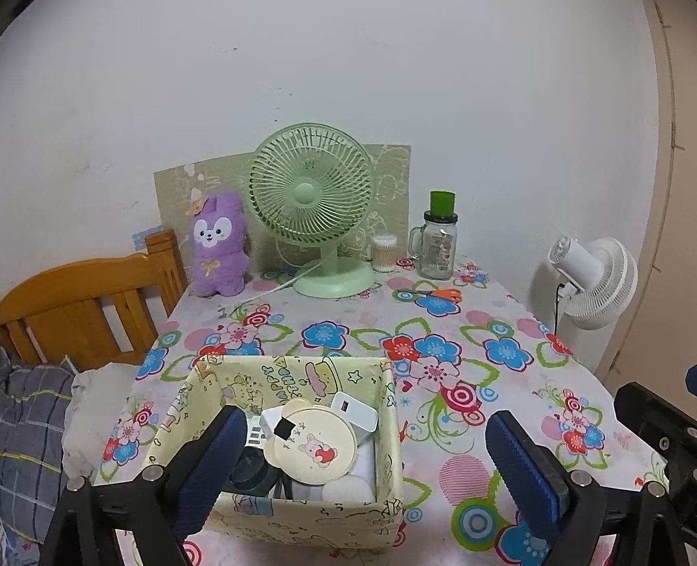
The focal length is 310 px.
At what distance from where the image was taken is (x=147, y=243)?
612mm

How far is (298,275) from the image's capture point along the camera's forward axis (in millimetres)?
663

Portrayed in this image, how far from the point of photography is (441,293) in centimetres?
60.1

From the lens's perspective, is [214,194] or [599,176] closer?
[214,194]

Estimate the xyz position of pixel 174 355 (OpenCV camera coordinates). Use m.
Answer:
(-0.294, 0.112, 0.451)

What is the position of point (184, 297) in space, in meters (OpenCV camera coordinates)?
(-0.374, 0.024, 0.639)

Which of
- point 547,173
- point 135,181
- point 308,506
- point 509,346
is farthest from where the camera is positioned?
point 547,173

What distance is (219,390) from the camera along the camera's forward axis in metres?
0.30

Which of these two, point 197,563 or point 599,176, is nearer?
point 197,563

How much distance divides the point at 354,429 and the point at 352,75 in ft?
2.22

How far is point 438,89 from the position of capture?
0.61m

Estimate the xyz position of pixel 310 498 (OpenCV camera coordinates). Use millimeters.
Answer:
(-37, 196, 234)

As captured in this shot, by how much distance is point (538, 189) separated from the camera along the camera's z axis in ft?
2.44

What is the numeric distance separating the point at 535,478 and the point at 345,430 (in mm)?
202

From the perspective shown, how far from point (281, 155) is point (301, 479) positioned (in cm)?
44.1

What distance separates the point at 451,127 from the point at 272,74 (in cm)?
42.7

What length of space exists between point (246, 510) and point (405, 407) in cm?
23.4

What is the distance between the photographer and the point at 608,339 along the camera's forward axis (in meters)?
1.06

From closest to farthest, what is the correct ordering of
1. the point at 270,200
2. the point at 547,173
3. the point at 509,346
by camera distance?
the point at 509,346 → the point at 270,200 → the point at 547,173

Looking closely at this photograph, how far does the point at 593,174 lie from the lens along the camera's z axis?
735 millimetres

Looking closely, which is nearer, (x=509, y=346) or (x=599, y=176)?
(x=509, y=346)

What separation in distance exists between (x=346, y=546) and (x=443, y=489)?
0.11m

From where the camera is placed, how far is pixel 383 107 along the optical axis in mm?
619
